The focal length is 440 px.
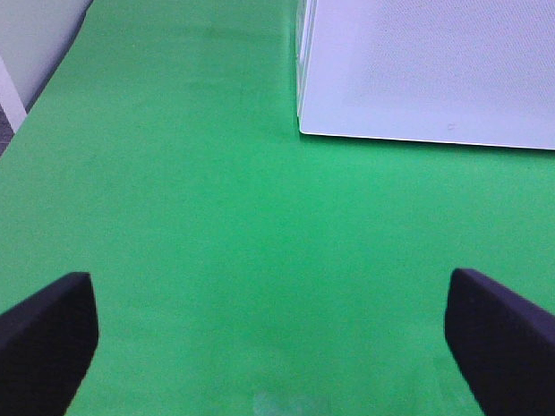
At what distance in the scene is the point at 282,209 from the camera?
0.47 metres

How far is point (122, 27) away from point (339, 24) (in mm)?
416

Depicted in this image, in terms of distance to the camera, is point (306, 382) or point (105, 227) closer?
point (306, 382)

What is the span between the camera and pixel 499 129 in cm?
52.6

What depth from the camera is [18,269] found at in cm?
41.2

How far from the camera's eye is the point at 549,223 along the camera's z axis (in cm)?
47.8

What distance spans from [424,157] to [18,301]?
452 mm

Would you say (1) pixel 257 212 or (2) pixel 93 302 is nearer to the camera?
(2) pixel 93 302

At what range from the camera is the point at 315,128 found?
526 millimetres

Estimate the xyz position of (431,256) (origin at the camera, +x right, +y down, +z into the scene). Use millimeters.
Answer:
(152, 48, 445)

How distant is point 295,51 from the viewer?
658 millimetres

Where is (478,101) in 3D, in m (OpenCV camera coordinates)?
(0.226, -0.120, 0.497)

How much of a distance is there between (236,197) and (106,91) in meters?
0.26

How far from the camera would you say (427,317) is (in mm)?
403

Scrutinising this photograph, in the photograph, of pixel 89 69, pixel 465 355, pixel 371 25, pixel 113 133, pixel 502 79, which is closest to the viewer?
pixel 465 355

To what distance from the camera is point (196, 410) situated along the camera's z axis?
1.137 feet

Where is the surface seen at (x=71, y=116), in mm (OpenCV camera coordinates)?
(-259, -115, 551)

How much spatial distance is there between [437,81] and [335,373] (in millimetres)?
320

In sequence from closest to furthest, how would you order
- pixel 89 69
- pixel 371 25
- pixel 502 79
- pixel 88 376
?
pixel 88 376, pixel 371 25, pixel 502 79, pixel 89 69

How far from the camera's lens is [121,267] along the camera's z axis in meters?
0.42

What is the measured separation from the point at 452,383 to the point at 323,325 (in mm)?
111

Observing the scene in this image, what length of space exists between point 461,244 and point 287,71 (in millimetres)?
343

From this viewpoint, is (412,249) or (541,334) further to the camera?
(412,249)
